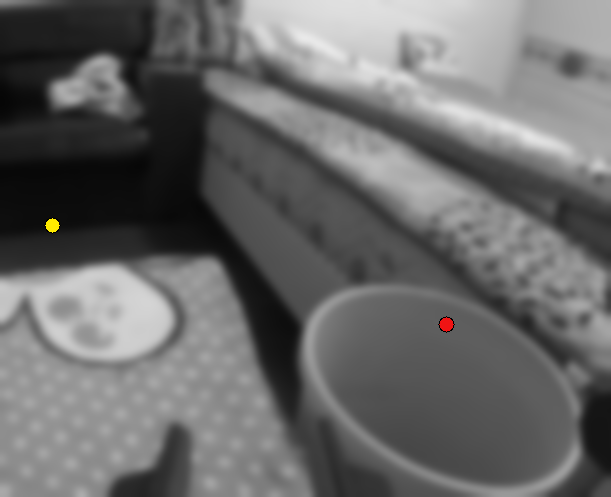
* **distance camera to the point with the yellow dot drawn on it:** 1.36 m
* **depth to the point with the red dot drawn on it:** 0.41 m
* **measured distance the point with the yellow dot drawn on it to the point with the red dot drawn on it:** 1.35 m
